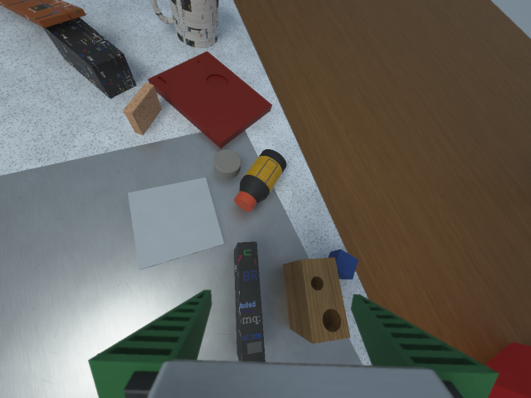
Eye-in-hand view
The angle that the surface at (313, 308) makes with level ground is 1°.
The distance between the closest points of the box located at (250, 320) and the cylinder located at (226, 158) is 0.110 m.
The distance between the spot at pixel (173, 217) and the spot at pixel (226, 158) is 0.113 m.
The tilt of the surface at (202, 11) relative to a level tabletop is 88°.
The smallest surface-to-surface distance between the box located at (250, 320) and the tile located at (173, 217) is 0.016 m.
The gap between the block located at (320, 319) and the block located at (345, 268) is 0.020 m.
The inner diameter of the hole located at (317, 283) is 0.014 m.
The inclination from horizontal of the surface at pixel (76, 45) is 0°.
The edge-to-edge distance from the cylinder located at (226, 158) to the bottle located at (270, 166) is 0.014 m.
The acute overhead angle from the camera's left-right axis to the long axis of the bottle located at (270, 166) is 60°.
